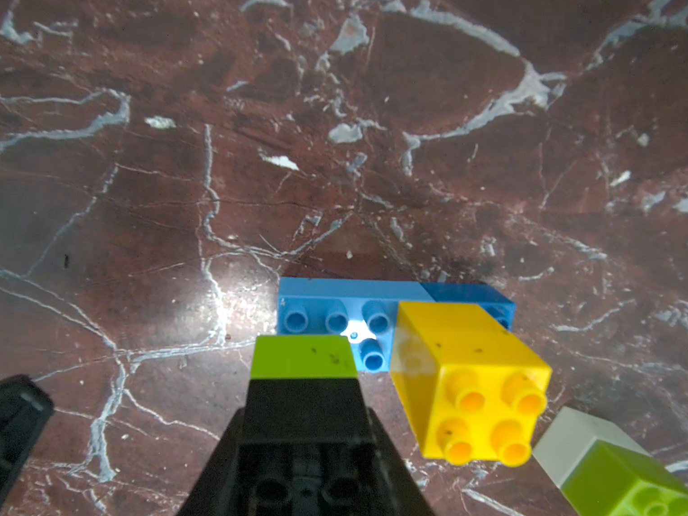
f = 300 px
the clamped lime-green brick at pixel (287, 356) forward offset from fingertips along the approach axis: 1 centimetre.
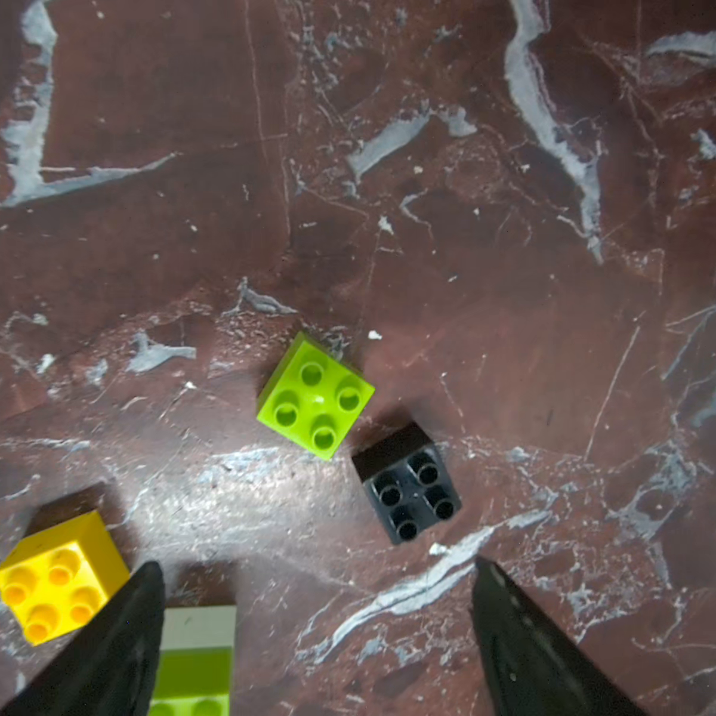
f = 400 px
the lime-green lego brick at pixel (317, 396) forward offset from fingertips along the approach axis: 6 centimetres.
